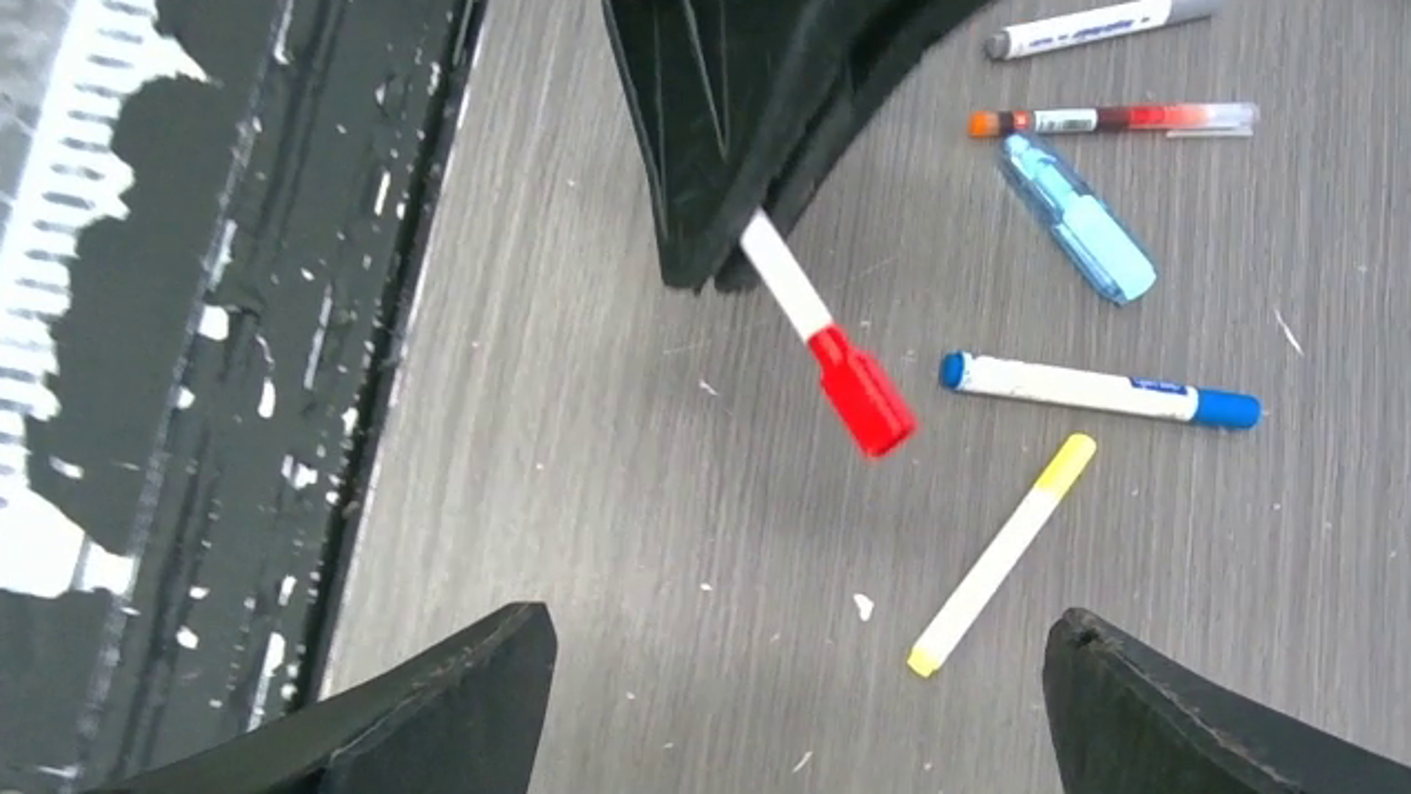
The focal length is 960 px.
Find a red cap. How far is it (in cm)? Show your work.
Pixel: (870, 406)
Edges: (817, 332), (897, 444)
Span in the image = √((897 − 817)² + (444 − 332)²) = 138 px
True span ≈ 3.4 cm
Depth = focal length × true span / span in the image = 960 × 3.4 / 138 = 23.7 cm
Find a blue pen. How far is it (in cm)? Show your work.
Pixel: (1112, 258)
Edges: (1008, 139), (1141, 294)
Span in the image = √((1141 − 1008)² + (294 − 139)²) = 204 px
True span ≈ 8.9 cm
Depth = focal length × true span / span in the image = 960 × 8.9 / 204 = 41.9 cm
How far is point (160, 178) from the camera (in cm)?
34.6
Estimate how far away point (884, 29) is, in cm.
22.4
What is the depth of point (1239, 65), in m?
0.456
